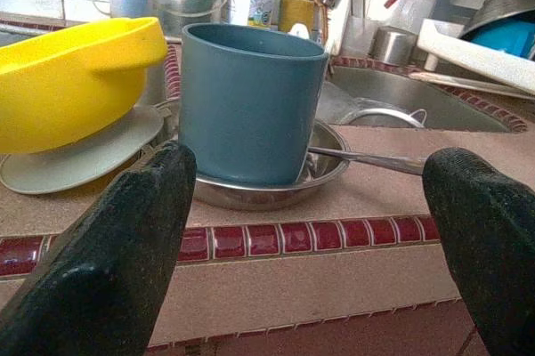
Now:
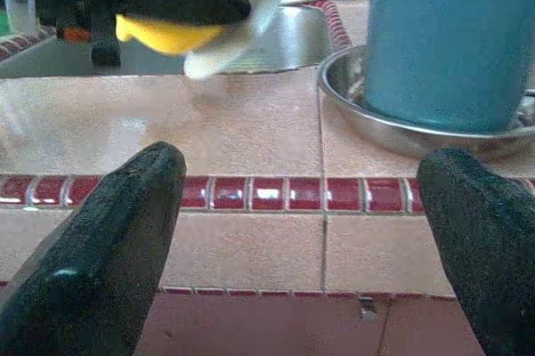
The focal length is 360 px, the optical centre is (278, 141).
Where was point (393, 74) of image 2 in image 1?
[202, 133]
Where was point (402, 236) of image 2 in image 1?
[210, 282]
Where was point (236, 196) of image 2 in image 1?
[30, 258]
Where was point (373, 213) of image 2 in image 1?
[181, 263]
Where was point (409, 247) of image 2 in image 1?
[216, 292]
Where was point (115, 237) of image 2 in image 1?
on the gripper
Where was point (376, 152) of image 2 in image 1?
hidden
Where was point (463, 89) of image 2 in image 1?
[257, 150]
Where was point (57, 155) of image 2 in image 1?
out of view
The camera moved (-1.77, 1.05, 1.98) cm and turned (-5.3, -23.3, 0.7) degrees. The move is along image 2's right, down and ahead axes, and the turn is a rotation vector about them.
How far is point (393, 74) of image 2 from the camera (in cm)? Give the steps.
In image 1: (202, 133)
Lens distortion: small
With the camera's turn undone = (202, 133) rotated by (5.3, 23.3, -0.7) degrees = (350, 99)
Disparity in x = 350 − 393 = -43 px
Pixels from centre = 350 − 278 = 72 px
Depth = (focal length × move right − pixels from centre × move ahead) / disparity = (360 × (-1.77) − 72 × 1.98) / (-43) = (-637.2 − 142.56) / (-43) = -779.76 / (-43) = 18.1 cm
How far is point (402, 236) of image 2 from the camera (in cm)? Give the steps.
In image 1: (210, 282)
Lens distortion: small
With the camera's turn undone = (210, 282) rotated by (5.3, 23.3, -0.7) degrees = (360, 245)
Disparity in x = 360 − 402 = -42 px
Pixels from centre = 360 − 278 = 82 px
Depth = (focal length × move right − pixels from centre × move ahead) / disparity = (360 × (-1.77) − 82 × 1.98) / (-42) = (-637.2 − 162.36) / (-42) = -799.56 / (-42) = 19.0 cm
